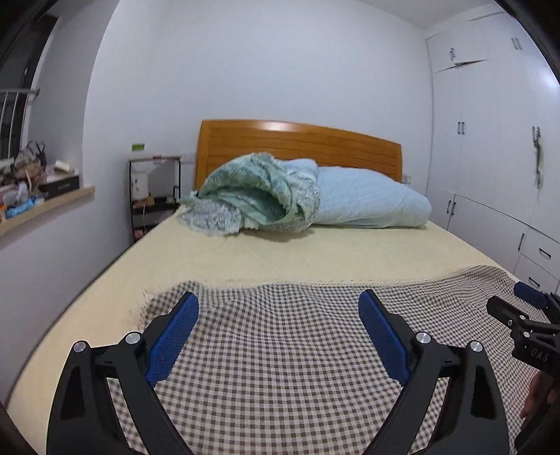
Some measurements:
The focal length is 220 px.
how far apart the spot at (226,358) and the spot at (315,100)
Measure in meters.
1.78 m
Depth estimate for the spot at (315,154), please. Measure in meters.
1.56 m
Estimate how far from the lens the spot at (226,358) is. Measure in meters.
0.30 m
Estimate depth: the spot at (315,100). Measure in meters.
1.47 m
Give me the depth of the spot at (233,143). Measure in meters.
1.48 m
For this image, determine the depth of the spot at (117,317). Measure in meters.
0.34 m
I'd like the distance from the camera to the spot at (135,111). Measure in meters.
1.21 m
